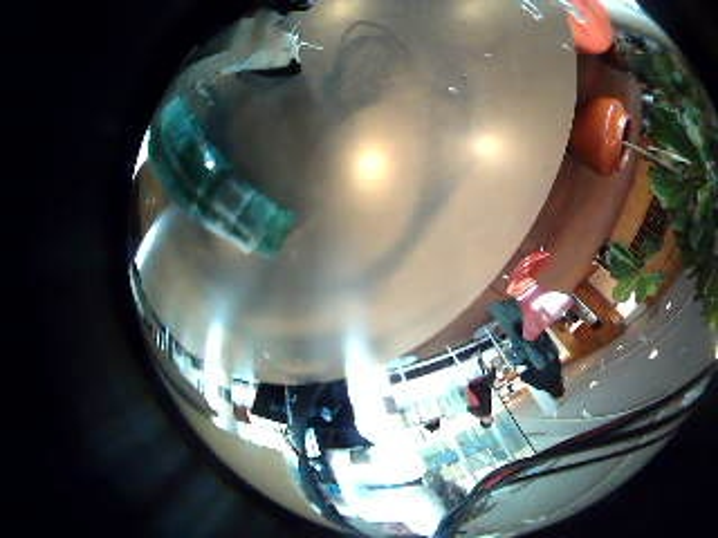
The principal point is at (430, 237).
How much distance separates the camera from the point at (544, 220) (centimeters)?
147.9
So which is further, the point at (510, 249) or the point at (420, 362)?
point at (420, 362)
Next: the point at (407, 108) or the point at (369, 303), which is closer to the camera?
point at (407, 108)
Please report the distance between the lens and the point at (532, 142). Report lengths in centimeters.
10.3
